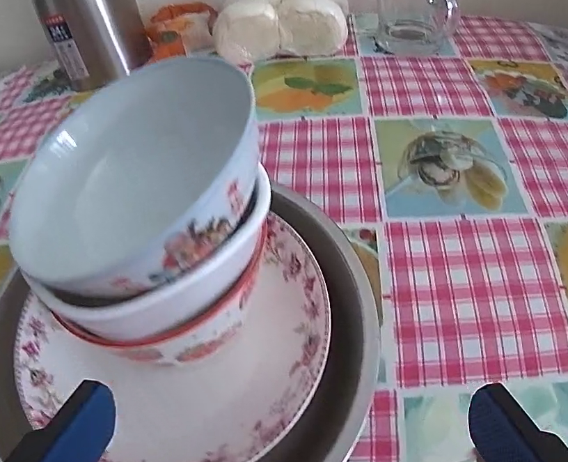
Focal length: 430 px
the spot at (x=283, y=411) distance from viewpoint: 186 mm
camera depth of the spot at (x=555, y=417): 199 mm
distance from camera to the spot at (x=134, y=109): 189 mm
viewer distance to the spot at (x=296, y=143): 371 mm
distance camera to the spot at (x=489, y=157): 334 mm
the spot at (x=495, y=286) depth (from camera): 260 mm
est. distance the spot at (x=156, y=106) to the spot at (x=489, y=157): 277 mm
